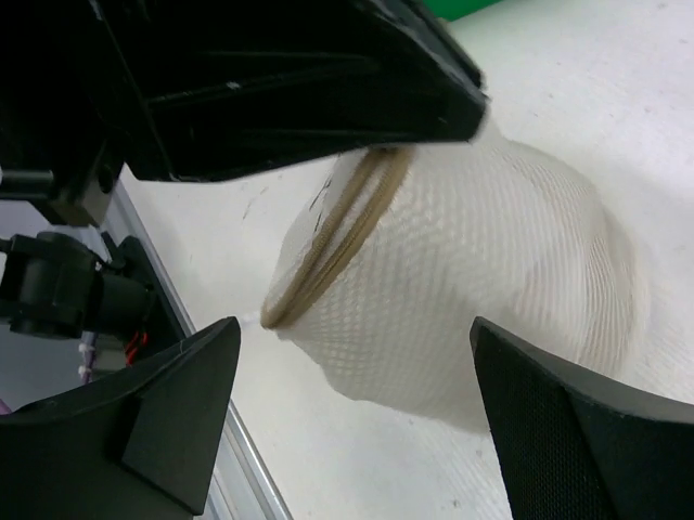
> Estimate how far the point at (573, 20) lies from the point at (628, 251) in the physical scene.
[1] 19.4 cm [2] 27.7 cm
1
> The point at (628, 251) or the point at (465, 106), which one's closer?
[1] the point at (628, 251) [2] the point at (465, 106)
2
> So how far away from us is the point at (620, 472) in this picture?
[1] 14.3 cm [2] 6.5 cm
2
> Distance of the point at (139, 371) from the lens?
[1] 13.8 cm [2] 6.7 cm [3] 9.6 cm
3
> Please determine whether the point at (573, 20) is closer to the camera than the point at (436, 278).
[1] No [2] Yes
1
> What distance separates the point at (471, 210) from the camera?
[1] 14.6 cm [2] 31.3 cm
1
> How far apart, point to point, are the point at (436, 278) and the point at (471, 210) (cm)?
2.7 cm
